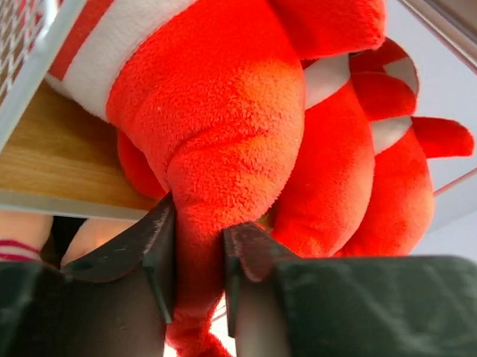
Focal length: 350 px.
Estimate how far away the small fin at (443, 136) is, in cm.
26.5
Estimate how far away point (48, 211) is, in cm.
14.3
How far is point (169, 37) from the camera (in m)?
0.124
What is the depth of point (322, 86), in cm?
18.6
